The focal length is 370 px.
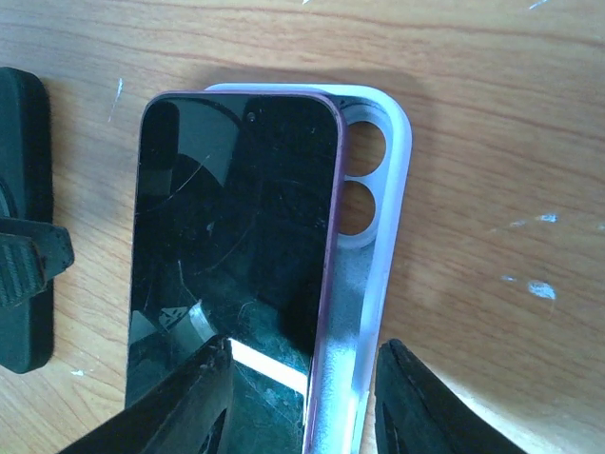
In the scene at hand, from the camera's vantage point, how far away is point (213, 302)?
0.117 metres

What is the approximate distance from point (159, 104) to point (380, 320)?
98mm

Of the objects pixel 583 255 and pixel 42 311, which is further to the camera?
pixel 42 311

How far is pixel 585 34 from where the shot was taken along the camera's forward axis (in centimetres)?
8.5

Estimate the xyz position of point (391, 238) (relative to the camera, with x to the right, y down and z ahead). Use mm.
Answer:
(24, 3, 101)

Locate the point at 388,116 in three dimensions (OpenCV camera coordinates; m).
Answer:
(0.023, -0.030, 0.100)

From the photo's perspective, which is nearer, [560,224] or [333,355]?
[560,224]

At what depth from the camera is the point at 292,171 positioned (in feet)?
0.338

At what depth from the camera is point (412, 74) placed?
4.05 inches

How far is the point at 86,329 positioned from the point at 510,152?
0.630 feet

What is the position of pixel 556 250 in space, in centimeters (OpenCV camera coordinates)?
(6.3, 0.6, 9.1)

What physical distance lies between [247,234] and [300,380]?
45 mm

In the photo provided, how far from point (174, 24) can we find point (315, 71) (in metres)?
0.064

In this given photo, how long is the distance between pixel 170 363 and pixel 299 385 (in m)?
0.049

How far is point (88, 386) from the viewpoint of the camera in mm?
182

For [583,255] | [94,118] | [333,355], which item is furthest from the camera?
[94,118]

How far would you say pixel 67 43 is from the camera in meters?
0.169

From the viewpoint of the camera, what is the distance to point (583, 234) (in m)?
0.088

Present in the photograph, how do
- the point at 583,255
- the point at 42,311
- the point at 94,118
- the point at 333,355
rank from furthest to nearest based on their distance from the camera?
the point at 42,311 → the point at 94,118 → the point at 333,355 → the point at 583,255

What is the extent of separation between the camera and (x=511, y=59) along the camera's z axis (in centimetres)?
9.2

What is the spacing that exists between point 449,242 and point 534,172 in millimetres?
27

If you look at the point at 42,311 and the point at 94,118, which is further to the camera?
the point at 42,311

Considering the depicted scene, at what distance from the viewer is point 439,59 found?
99 millimetres
